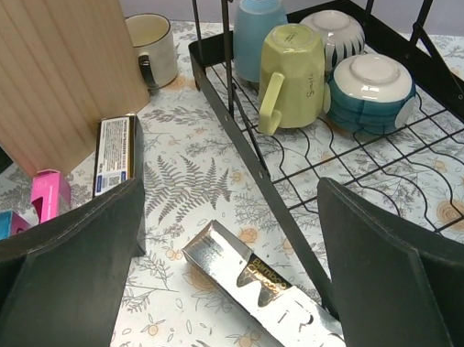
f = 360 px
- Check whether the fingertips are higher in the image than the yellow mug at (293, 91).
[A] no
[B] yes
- A
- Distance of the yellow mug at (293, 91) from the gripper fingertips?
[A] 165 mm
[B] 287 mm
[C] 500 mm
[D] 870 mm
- B
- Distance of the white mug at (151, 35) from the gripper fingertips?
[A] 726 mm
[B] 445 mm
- B
